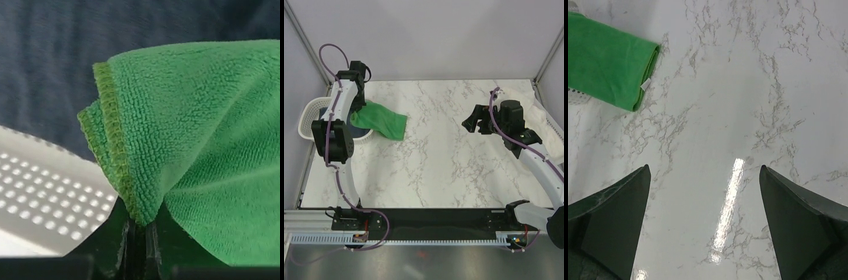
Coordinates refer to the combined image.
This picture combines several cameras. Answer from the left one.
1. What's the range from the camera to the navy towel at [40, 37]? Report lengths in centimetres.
25.5 cm
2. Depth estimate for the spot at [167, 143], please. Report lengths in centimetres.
11.2 cm
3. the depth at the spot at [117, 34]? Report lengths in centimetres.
23.4 cm
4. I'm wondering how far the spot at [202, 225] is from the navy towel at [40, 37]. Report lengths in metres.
0.190 m
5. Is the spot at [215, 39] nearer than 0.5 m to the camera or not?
yes
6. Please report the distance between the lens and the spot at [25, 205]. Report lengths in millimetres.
275 mm
